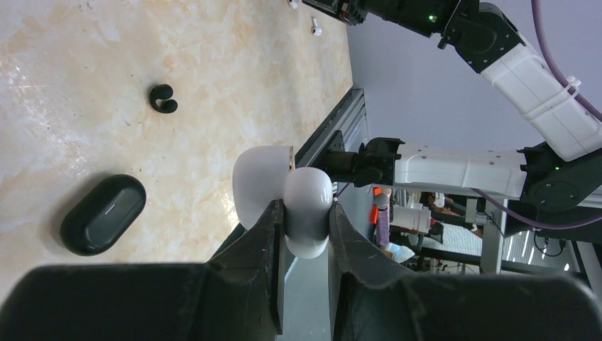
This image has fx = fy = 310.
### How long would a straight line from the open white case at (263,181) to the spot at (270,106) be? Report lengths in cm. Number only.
32.2

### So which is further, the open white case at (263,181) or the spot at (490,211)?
spot at (490,211)

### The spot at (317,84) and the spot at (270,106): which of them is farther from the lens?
spot at (317,84)

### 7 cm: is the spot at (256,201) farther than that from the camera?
Yes

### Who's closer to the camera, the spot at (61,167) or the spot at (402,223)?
spot at (61,167)

